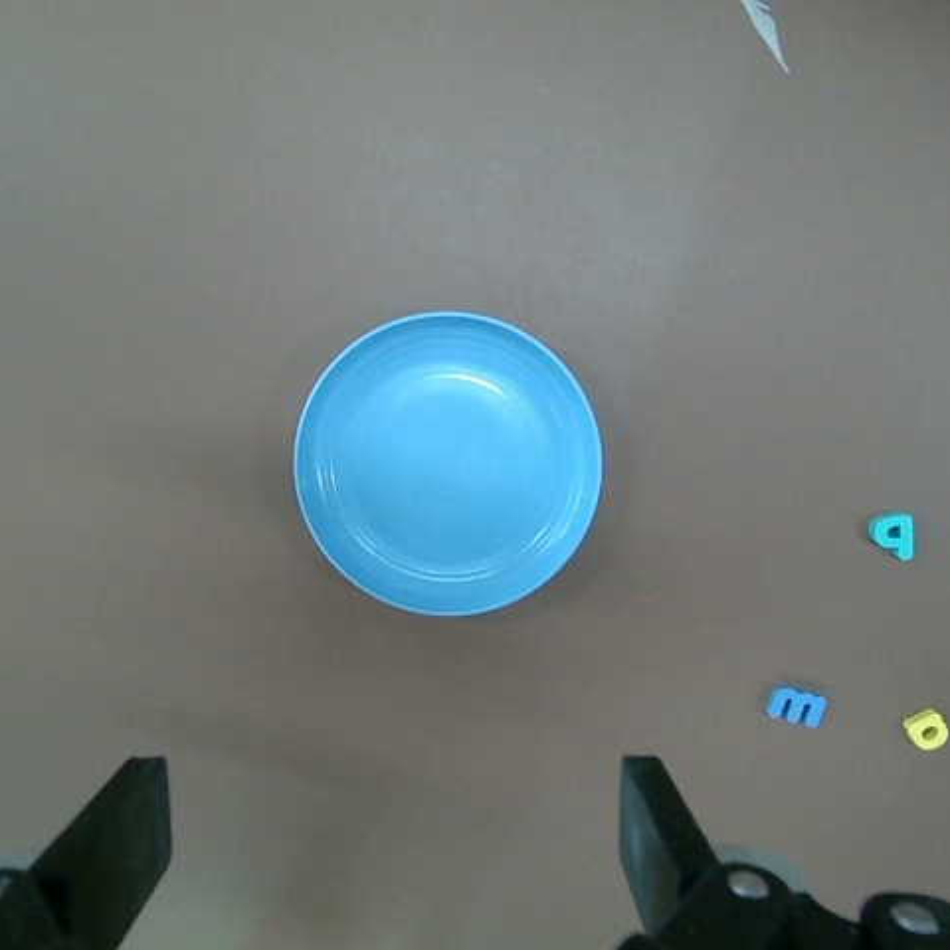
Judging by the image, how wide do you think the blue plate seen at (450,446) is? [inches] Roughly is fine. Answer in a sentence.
I'd put it at 8 in.
